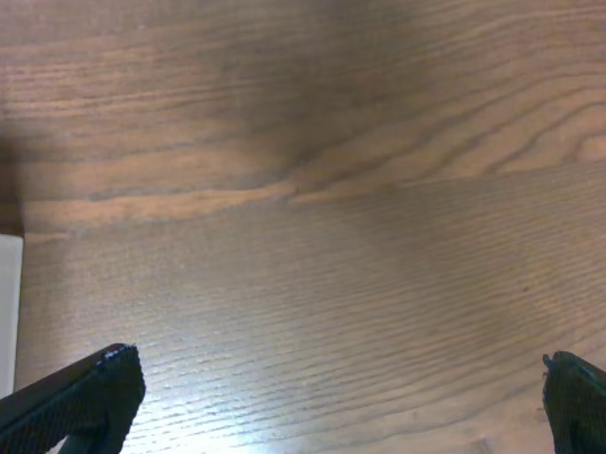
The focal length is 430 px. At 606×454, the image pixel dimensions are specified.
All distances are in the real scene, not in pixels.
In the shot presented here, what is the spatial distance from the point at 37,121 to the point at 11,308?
0.12m

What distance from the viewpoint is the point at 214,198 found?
0.947 ft

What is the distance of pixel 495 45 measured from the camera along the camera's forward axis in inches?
12.47

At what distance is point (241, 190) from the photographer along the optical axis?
0.29m

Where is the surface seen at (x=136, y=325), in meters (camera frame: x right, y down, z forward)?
(-0.104, 0.062, 0.276)

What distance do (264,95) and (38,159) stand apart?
0.490 feet

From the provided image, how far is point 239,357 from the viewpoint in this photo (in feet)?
0.92

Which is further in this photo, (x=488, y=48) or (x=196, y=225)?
(x=488, y=48)

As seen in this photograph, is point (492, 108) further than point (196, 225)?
Yes

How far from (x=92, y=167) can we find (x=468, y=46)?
0.28m

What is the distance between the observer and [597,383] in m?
0.07

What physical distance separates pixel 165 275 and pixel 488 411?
23.7 centimetres

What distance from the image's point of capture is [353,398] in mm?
282

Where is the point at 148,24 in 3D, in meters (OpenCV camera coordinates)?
(-0.105, -0.138, 0.298)

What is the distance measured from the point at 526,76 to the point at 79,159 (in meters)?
0.33

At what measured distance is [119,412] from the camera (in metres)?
0.09

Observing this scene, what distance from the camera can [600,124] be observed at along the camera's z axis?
0.32m

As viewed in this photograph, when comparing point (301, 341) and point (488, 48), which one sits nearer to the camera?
point (301, 341)

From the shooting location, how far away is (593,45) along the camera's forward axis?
0.32 metres

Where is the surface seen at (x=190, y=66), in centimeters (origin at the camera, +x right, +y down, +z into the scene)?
(-7.6, -10.9, 29.7)

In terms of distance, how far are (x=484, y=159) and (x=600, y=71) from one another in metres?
0.13
